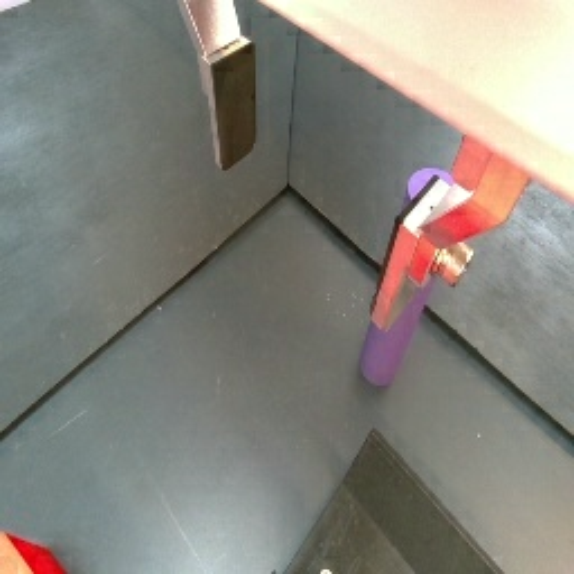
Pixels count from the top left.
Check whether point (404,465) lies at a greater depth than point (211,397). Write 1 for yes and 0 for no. 0
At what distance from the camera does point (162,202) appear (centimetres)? 33.6 centimetres
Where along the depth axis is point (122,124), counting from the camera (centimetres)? 31.5 centimetres
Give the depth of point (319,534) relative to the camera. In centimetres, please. 24.6 centimetres
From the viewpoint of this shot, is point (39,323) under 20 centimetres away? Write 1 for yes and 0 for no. 0
